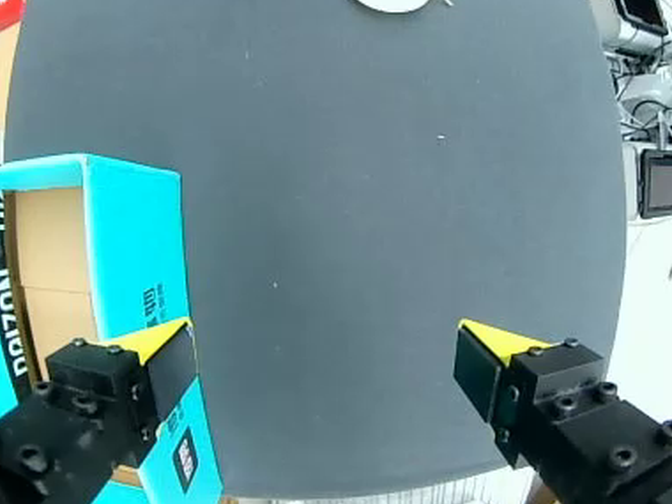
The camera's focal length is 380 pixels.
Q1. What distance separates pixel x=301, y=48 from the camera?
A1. 28.8 centimeters

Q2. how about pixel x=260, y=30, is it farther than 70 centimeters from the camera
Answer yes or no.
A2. no

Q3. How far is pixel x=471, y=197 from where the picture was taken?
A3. 31.7 centimeters

